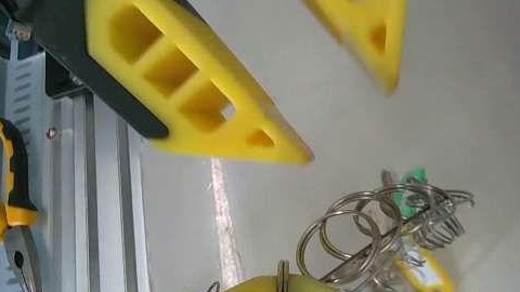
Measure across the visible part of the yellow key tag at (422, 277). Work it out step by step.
Physical size ≈ 1.8 cm
Edge pixels: (413, 285), (439, 265)
Apparent size = √((439 − 413)² + (285 − 265)²) = 33 px
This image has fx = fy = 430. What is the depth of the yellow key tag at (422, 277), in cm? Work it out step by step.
Distance = focal length × physical size ÷ apparent size = 430 × 1.8 ÷ 33 = 23.5 cm
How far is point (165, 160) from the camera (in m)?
0.308
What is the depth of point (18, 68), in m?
0.374
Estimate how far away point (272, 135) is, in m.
0.102
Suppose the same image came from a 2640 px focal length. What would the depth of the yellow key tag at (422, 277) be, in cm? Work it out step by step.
Distance = focal length × physical size ÷ apparent size = 2640 × 1.8 ÷ 33 = 144.0 cm
